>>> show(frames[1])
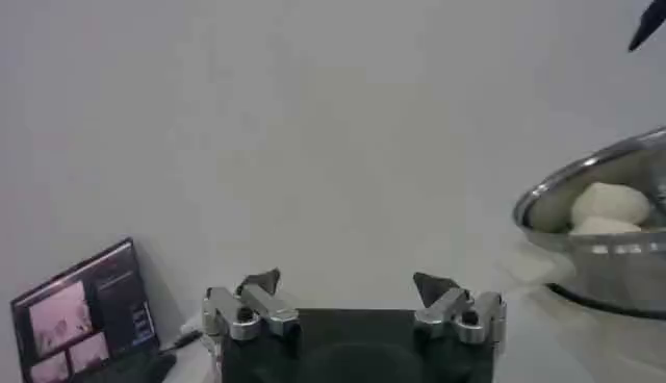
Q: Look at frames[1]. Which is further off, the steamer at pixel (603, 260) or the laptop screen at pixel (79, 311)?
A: the laptop screen
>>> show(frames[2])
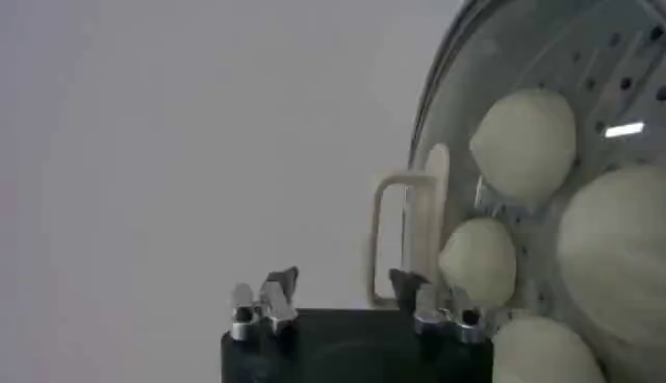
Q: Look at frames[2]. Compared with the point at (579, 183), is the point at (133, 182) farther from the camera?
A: yes
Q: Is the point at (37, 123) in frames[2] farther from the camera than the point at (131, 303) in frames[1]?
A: no
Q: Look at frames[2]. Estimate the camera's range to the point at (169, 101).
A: approximately 52.2 centimetres
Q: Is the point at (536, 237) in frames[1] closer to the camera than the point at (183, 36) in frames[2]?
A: yes
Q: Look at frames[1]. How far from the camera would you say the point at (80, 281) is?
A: approximately 83.9 centimetres
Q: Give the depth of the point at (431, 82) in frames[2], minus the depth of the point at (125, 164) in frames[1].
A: -50.9 centimetres
